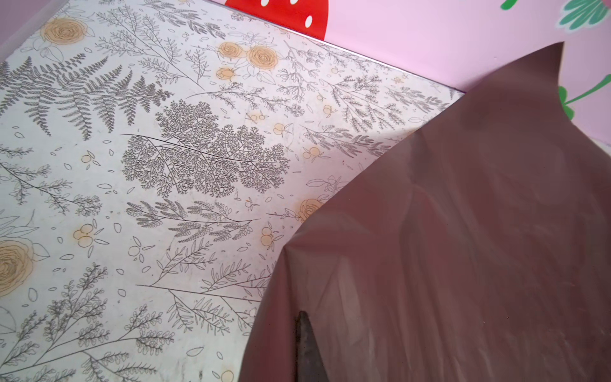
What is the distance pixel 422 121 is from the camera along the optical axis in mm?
287

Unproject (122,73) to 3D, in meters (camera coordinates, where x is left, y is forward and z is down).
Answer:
(0.189, 0.230, -0.128)

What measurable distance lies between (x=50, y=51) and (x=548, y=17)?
0.575m

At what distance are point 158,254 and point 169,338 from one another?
60 millimetres

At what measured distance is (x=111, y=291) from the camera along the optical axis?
0.161 meters

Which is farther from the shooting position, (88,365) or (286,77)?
(286,77)

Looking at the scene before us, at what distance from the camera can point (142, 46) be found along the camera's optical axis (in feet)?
0.814

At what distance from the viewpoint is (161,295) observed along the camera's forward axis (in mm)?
166

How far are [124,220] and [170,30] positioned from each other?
228 mm

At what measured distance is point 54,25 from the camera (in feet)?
0.776

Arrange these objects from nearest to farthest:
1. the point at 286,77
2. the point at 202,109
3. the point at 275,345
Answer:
the point at 275,345
the point at 202,109
the point at 286,77

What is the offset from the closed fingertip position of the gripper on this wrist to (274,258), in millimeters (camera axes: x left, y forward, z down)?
(20, 97, -2)

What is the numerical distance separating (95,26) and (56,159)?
0.166 m

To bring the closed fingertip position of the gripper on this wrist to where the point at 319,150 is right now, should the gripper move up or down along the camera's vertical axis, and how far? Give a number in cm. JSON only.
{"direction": "up", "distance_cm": 10.3}

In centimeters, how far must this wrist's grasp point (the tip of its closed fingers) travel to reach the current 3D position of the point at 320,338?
7.7

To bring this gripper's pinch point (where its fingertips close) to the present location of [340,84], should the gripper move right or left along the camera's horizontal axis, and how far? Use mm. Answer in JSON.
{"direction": "right", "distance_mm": 58}

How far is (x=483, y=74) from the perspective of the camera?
12.95 inches

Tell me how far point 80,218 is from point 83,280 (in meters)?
0.048

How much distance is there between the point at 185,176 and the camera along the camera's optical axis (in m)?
0.202

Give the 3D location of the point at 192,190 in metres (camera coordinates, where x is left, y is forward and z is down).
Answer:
(0.098, 0.199, -0.008)

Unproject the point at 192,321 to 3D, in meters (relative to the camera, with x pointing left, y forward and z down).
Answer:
(0.080, 0.164, 0.087)

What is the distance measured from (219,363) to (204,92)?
245mm

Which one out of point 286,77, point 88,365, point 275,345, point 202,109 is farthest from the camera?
point 286,77

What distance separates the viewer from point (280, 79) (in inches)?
10.57

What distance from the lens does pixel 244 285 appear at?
0.585ft

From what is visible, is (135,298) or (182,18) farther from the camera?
(182,18)

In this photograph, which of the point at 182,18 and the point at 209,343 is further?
the point at 182,18
